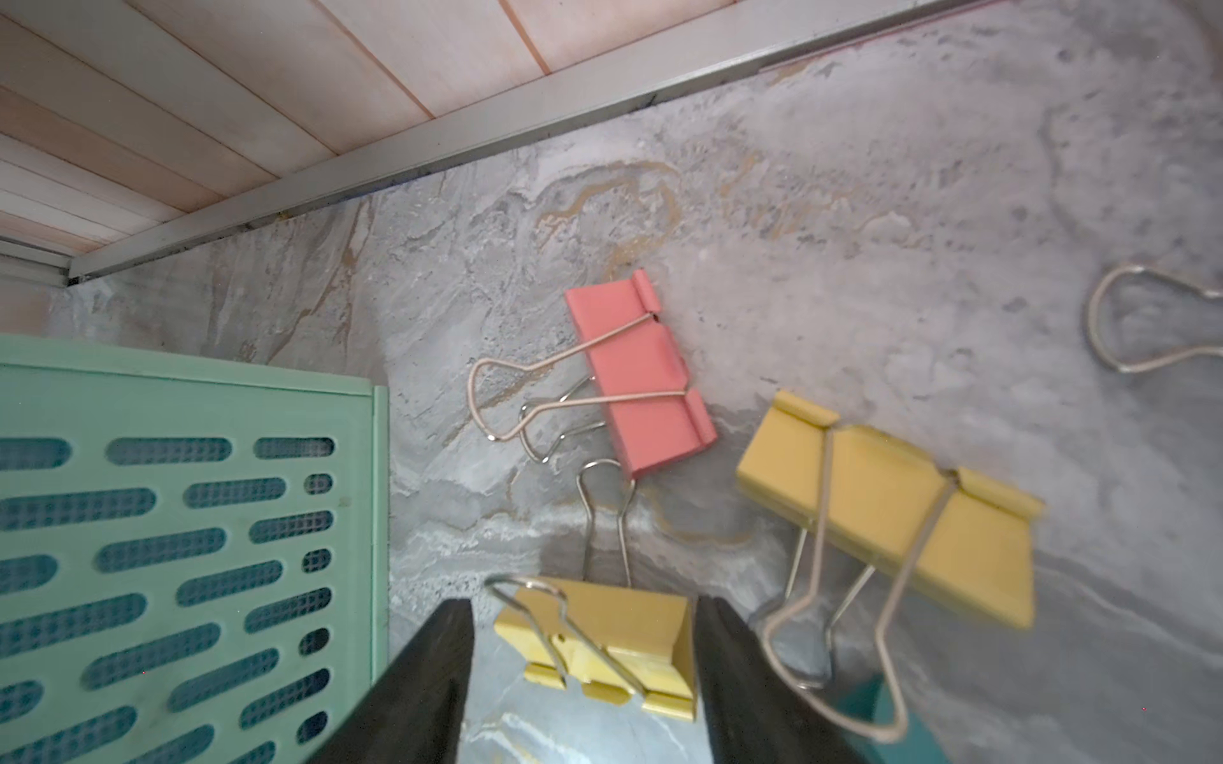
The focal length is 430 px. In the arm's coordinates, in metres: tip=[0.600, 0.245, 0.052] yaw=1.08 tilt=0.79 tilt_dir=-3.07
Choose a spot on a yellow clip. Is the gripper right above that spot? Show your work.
Yellow clip: at (615, 635)
Where the gripper would land: (638, 587)
Error right in the image ≈ 0.001 m
Error up in the image ≈ -0.006 m
Image right, in the arm's axes = (cos(yaw), sin(yaw)) = (cos(1.08), sin(1.08)) = (0.471, 0.882)
Image up, in the arm's axes = (-sin(yaw), cos(yaw)) = (-0.882, 0.471)
Move = error right × image right + error up × image up = 0.001 × (0.471, 0.882) + (-0.006) × (-0.882, 0.471) = (0.006, -0.002) m
Goal = tip + move = (0.600, 0.245) + (0.006, -0.002) = (0.606, 0.243) m
Length of the move = √(0.006² + (-0.002)²) = 0.006 m
Lined up (within 0.02 m)? 0.006 < 0.02, so yes
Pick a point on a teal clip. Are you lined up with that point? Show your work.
Teal clip: at (880, 714)
Where the gripper would land: (638, 587)
Error right in the image ≈ 0.055 m
Error up in the image ≈ -0.018 m
Image right, in the arm's axes = (cos(yaw), sin(yaw)) = (cos(1.08), sin(1.08)) = (0.471, 0.882)
Image up, in the arm's axes = (-sin(yaw), cos(yaw)) = (-0.882, 0.471)
Move = error right × image right + error up × image up = 0.055 × (0.471, 0.882) + (-0.018) × (-0.882, 0.471) = (0.042, 0.040) m
Goal = tip + move = (0.600, 0.245) + (0.042, 0.040) = (0.642, 0.285) m
Length of the move = √(0.042² + 0.040²) = 0.058 m
Lined up (within 0.02 m)? 0.058 ≥ 0.02, so no
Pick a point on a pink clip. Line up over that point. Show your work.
Pink clip: at (639, 377)
Where the gripper would land: (638, 587)
Error right in the image ≈ 0.007 m
Error up in the image ≈ 0.053 m
Image right, in the arm's axes = (cos(yaw), sin(yaw)) = (cos(1.08), sin(1.08)) = (0.471, 0.882)
Image up, in the arm's axes = (-sin(yaw), cos(yaw)) = (-0.882, 0.471)
Move = error right × image right + error up × image up = 0.007 × (0.471, 0.882) + 0.053 × (-0.882, 0.471) = (-0.043, 0.031) m
Goal = tip + move = (0.600, 0.245) + (-0.043, 0.031) = (0.557, 0.276) m
Length of the move = √((-0.043)² + 0.031²) = 0.053 m
Lined up before moving (within 0.02 m)? 0.053 ≥ 0.02, so no
